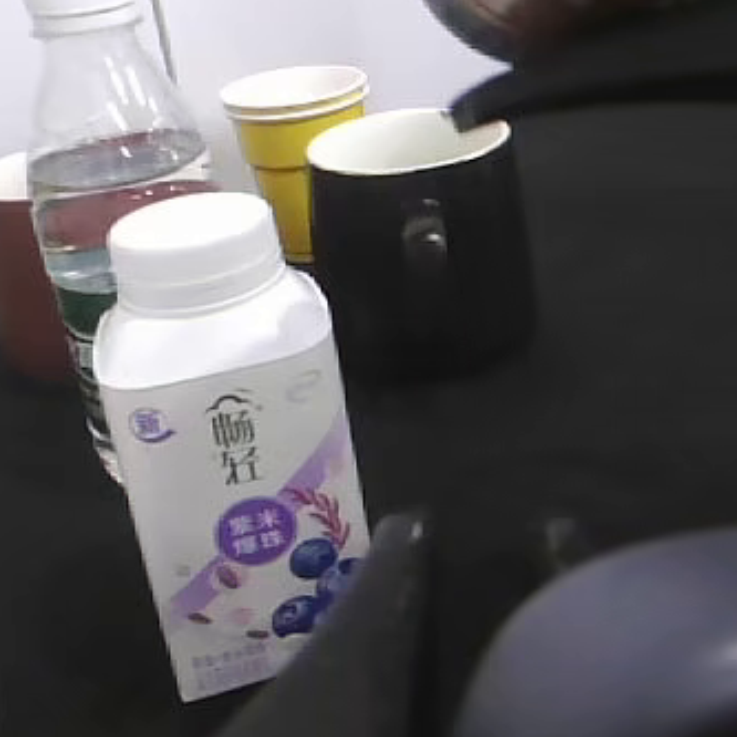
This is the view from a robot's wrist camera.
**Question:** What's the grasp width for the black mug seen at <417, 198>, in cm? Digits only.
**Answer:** 8.0

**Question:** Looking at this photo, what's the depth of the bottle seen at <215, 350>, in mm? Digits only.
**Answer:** 248

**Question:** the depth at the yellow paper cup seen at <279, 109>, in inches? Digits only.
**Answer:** 19.6

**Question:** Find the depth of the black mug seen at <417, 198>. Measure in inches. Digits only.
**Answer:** 15.2

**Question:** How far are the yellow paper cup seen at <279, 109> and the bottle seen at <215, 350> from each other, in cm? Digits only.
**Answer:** 27.0

